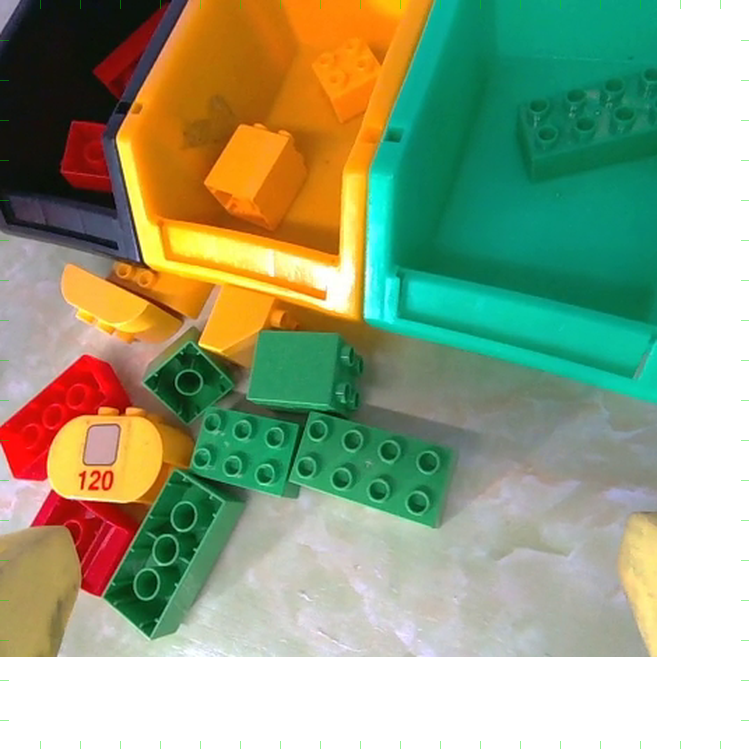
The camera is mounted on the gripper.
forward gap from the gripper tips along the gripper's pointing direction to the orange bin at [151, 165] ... 19 cm
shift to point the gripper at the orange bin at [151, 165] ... Left by 9 cm / up by 4 cm
